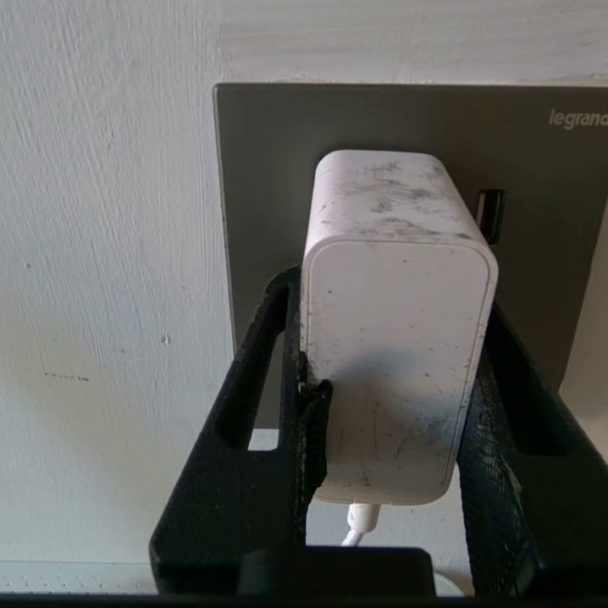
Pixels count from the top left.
Operator: Measure the width of the white adapter at (399, 262) from the image. A rough figure will do.
Robot: approximately 3 cm
Operator: From end to end, how long is the white adapter at (399, 262)? A rough figure will do.
Robot: approximately 7 cm
Operator: Out of the white adapter at (399, 262) and the dark grey wall socket, which one is the farther away?
Robot: the dark grey wall socket
